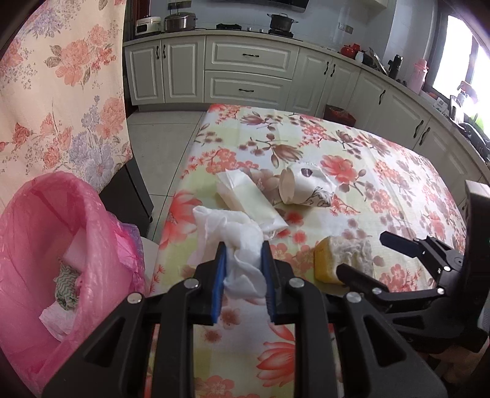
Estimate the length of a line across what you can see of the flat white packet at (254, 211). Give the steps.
Physical span ≈ 9.3 cm
Edges: (222, 172), (274, 235)
Span in pixels = √((274 - 222)² + (235 - 172)²) = 82 px
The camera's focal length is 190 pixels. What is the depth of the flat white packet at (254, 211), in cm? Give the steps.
Depth = focal length · physical span / span in pixels = 190 · 9.3 / 82 = 21.5 cm
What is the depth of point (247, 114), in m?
0.378
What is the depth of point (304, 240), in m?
0.209
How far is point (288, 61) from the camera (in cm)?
118.6
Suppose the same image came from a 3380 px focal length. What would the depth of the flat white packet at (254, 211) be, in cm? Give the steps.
Depth = focal length · physical span / span in pixels = 3380 · 9.3 / 82 = 383.3 cm
